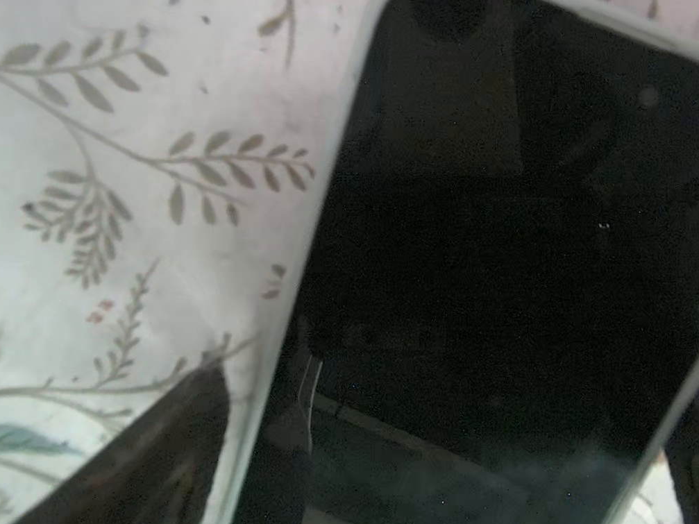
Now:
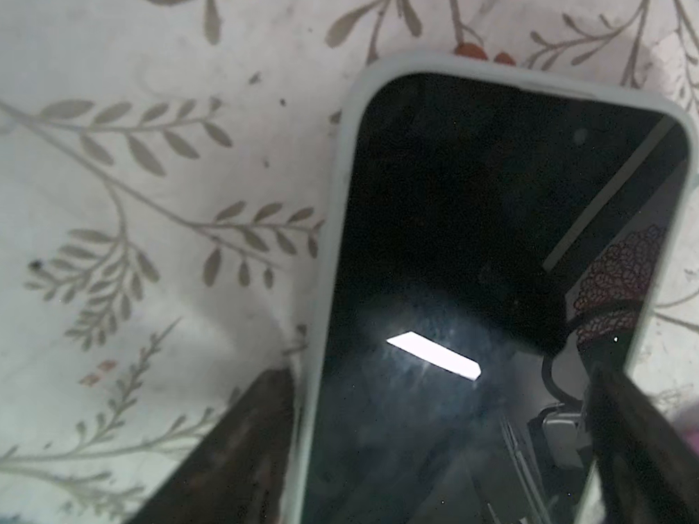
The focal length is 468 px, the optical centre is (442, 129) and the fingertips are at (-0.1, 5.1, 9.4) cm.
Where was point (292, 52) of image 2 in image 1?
out of view
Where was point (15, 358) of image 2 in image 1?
[33, 295]
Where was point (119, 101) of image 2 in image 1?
[60, 41]
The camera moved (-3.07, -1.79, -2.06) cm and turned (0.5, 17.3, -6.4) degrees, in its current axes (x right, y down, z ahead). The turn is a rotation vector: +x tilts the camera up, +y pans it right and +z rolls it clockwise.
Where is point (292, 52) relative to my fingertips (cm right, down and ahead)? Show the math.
Same point in image 1: out of view, so can't triangulate
Estimated depth ≈ 8.3 cm
Right of the camera = (x - centre x) · depth / focal length = (292 - 442) · 8.3 / 468 = -2.7 cm
Down from the camera = (y - centre y) · depth / focal length = (52 - 129) · 8.3 / 468 = -1.4 cm
Offset = (right, down, depth) - fingertips = (-2.7, -1.4, 8.3) - (-0.1, 5.1, 9.4) = (-2.6, -6.5, -1.1) cm
Would closing now pinch that exact spot? no
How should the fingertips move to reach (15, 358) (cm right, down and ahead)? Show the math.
Same point in image 1: (33, 295)
Lens distortion: small
Corrected for the turn = (33, 295) rotated by (-0.5, -17.3, 6.4) degrees = (-352, 297)
Parallax in x = -352 - 15 = -367 px
Pixels from centre = -352 - 442 = -794 px
Depth = (focal length · move right - pixels from centre · move ahead) / parallax = (468 · (-3.07) - (-794) · (-2.06)) / (-367) = (-1436.76 - 1635.64) / (-367) = -3072.4 / (-367) = 8.4 cm
Right of the camera ≈ -7.6 cm
Down from the camera ≈ 3.9 cm
Offset = (right, down, depth) - fingertips = (-7.6, 3.9, 8.4) - (-0.1, 5.1, 9.4) = (-7.5, -1.2, -1.0) cm
Would closing now pinch that exact spot? no
